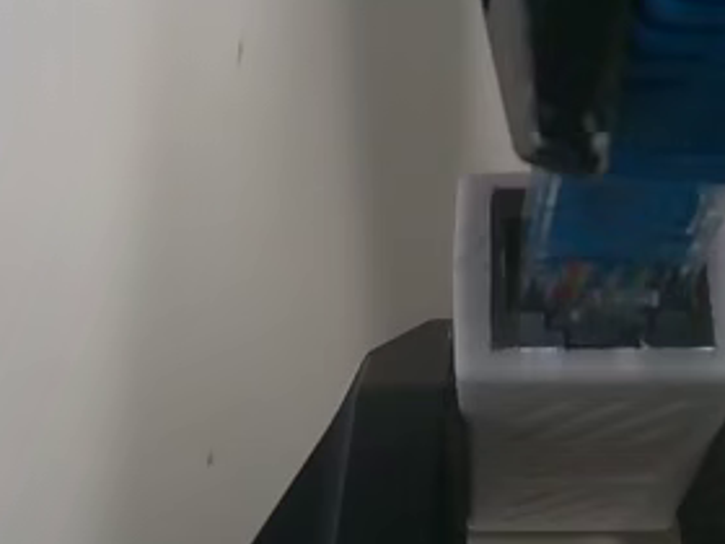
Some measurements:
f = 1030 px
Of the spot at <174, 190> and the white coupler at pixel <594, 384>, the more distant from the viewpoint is the spot at <174, 190>.
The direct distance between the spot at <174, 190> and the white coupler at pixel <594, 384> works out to 61 mm.
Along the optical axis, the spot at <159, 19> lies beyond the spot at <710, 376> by 57 mm.
